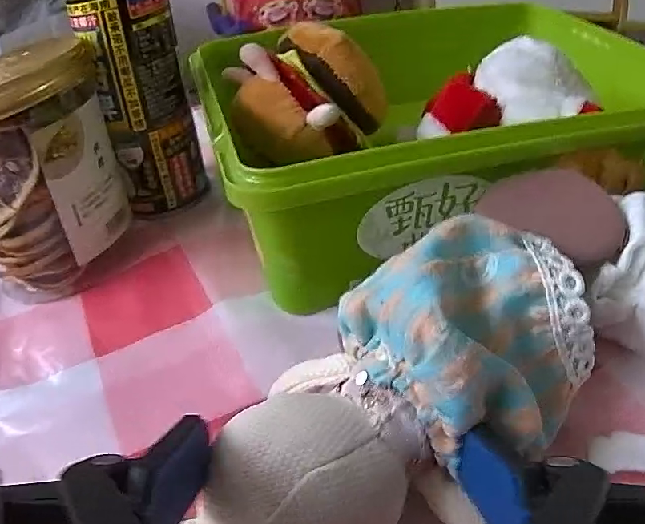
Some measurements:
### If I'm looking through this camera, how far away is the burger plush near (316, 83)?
approximately 0.279 m

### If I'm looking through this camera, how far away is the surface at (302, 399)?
approximately 0.145 m

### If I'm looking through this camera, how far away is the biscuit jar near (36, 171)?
approximately 0.239 m

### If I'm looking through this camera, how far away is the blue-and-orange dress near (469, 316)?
approximately 0.153 m

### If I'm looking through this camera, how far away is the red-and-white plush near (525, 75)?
approximately 0.274 m

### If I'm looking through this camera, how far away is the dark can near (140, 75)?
approximately 0.278 m

